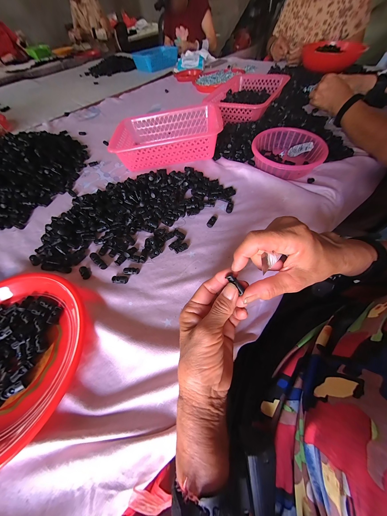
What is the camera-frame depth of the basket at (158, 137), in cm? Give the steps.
Edge pixels: (107, 149), (223, 127)
Actual size parallel to the image plane ≈ 35.4 cm
Size in pixels = √((223 - 107)² + (149 - 127)²) = 118 px
Focal length ≈ 180 px
Distance = focal length × actual size / size in pixels = 180 × 35.4 / 118 = 54.0 cm
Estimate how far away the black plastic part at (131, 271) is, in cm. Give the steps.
Edge pixels: (122, 271), (140, 271)
Actual size parallel to the image plane ≈ 3.3 cm
Size in pixels = 140 - 122 = 18 px
Distance = focal length × actual size / size in pixels = 180 × 3.3 / 18 = 33.0 cm
